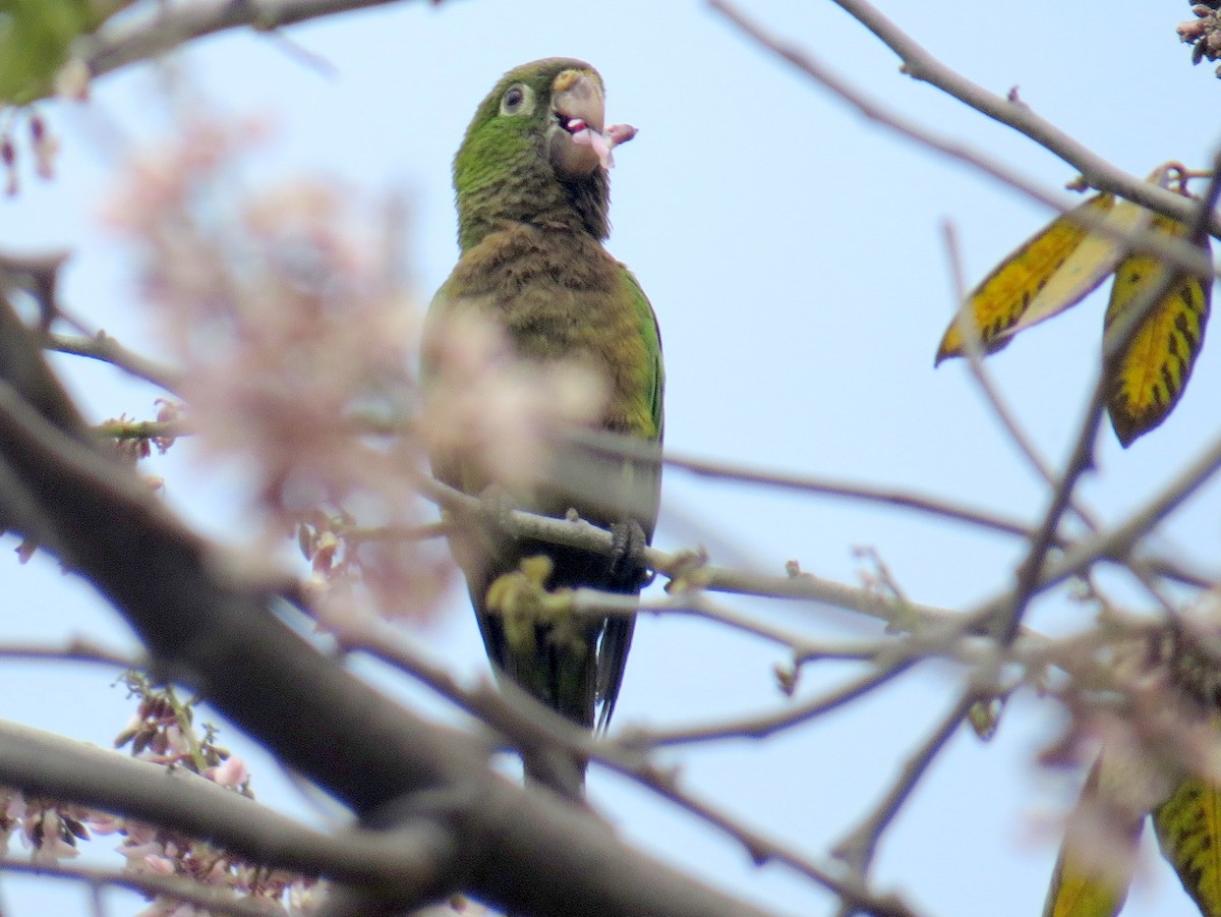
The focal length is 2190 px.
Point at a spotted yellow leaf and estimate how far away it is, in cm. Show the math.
Position in the image: (1155, 340)
Opposite edges: (1130, 442), (1174, 220)
Apparent size = sqrt((1174 - 1130)**2 + (442 - 220)**2) = 226 px
Real size ~ 7.3 cm
Distance from the camera = focal length * real size / apparent size = 2190 * 7.3 / 226 = 70.7 cm
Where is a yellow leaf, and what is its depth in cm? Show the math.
Position in the image: (1051, 270)
Opposite edges: (934, 362), (1183, 170)
Apparent size = sqrt((1183 - 934)**2 + (362 - 170)**2) = 314 px
Real size ~ 10.0 cm
Distance from the camera = focal length * real size / apparent size = 2190 * 10.0 / 314 = 69.7 cm
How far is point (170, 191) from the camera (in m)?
0.476
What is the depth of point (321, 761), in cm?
49.6
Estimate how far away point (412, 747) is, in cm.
50.2
